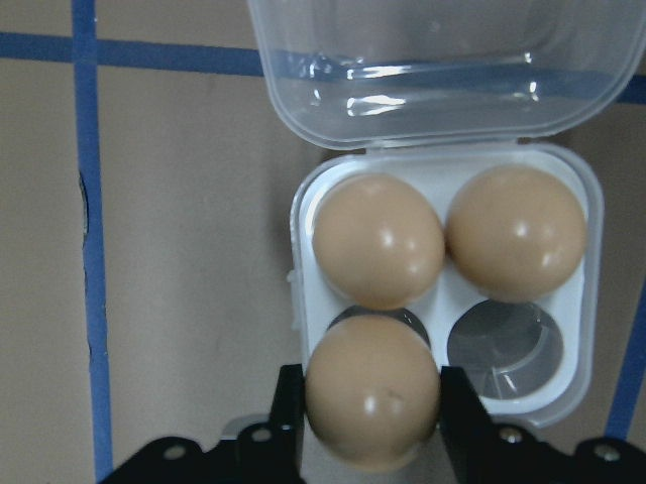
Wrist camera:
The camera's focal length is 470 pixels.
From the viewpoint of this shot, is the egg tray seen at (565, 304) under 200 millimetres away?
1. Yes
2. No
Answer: 1
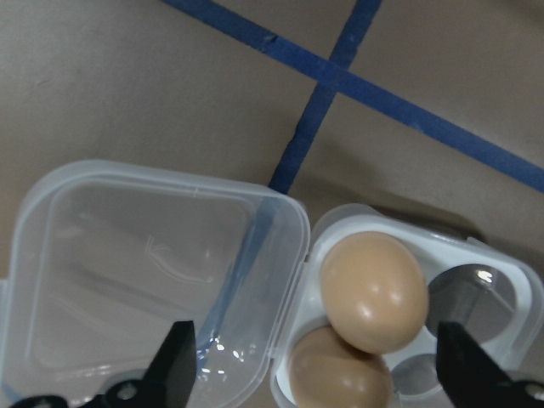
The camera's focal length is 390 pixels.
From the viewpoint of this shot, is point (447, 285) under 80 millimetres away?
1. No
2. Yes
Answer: 1
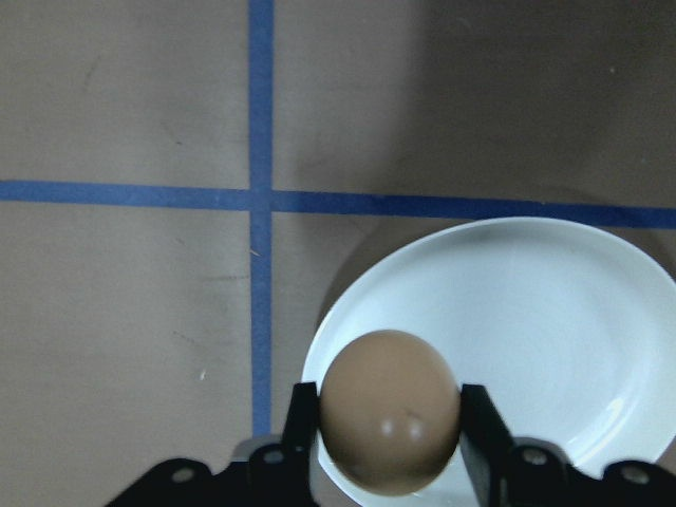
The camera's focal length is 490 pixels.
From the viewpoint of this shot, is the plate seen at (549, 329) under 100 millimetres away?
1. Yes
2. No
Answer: 2
